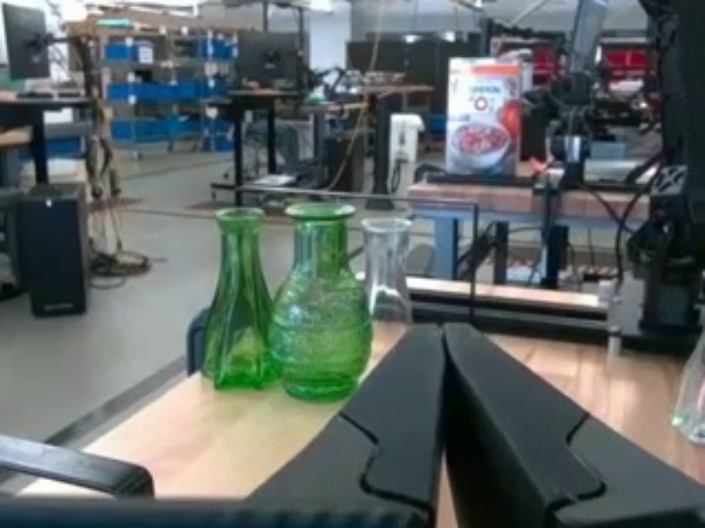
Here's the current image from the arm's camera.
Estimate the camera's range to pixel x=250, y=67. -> approx. 16.9 feet
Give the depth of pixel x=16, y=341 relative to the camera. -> approx. 10.6 feet
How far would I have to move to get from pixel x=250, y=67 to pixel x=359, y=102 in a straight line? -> approx. 2.7 feet
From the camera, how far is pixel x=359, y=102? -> approx. 16.8 feet
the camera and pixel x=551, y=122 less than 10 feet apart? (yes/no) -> yes
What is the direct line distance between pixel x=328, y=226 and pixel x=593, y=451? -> approx. 1.4 feet
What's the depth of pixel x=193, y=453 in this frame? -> approx. 1.5 feet
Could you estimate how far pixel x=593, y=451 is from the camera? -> approx. 0.2 feet
